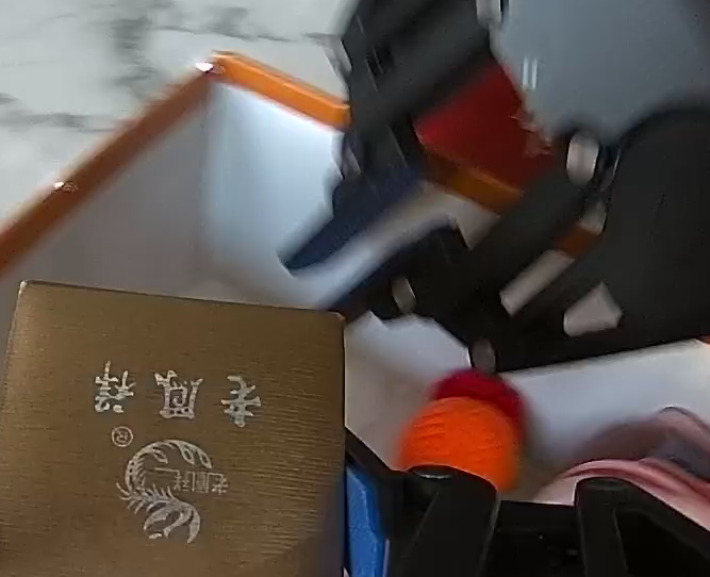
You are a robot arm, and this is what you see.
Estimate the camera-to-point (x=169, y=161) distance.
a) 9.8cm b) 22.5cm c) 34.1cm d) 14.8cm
b) 22.5cm
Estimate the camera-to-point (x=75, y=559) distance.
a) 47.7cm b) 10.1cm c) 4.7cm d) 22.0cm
b) 10.1cm
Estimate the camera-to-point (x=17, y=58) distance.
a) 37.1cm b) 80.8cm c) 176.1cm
a) 37.1cm
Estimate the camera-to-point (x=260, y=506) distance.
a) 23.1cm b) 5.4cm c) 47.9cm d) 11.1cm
d) 11.1cm
